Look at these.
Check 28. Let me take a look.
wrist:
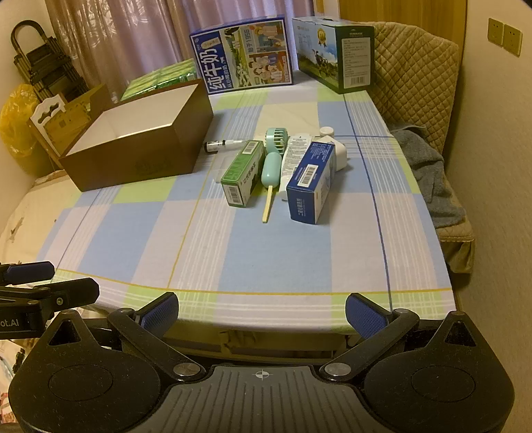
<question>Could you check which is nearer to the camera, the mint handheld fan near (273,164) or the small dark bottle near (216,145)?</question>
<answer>the mint handheld fan</answer>
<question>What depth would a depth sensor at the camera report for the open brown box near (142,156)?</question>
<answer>0.477 m</answer>
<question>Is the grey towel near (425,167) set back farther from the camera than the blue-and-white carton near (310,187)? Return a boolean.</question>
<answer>true</answer>
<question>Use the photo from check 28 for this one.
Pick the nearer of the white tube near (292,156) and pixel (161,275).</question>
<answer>pixel (161,275)</answer>
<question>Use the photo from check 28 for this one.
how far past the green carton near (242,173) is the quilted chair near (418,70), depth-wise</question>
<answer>0.293 m</answer>
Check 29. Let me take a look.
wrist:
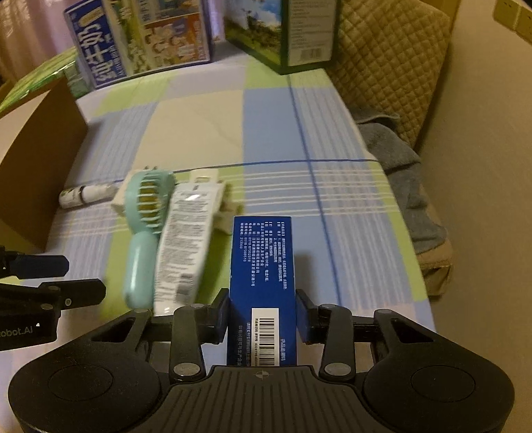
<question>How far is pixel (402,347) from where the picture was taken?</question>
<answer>0.060 m</answer>
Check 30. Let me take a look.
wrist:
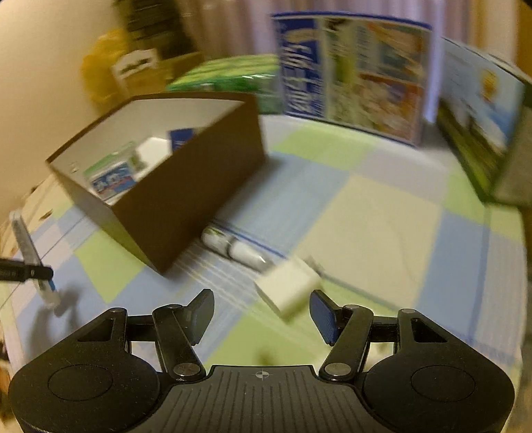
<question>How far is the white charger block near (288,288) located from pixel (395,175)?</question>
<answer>0.254 m</answer>
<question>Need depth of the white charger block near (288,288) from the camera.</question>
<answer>0.230 m</answer>
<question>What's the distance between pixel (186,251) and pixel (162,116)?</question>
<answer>0.333 m</answer>
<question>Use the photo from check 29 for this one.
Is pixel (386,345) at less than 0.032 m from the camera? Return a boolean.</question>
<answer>false</answer>
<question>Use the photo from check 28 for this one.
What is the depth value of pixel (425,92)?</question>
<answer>0.737 m</answer>
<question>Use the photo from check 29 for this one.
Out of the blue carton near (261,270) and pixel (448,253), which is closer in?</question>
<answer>the blue carton near (261,270)</answer>
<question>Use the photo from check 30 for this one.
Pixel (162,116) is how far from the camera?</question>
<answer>0.485 m</answer>
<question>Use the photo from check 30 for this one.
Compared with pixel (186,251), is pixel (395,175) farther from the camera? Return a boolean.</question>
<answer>true</answer>
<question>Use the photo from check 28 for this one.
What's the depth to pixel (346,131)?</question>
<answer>0.534 m</answer>
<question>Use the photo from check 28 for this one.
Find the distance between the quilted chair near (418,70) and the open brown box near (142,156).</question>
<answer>0.909 m</answer>
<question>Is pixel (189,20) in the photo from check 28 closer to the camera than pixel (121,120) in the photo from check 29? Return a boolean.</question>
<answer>false</answer>
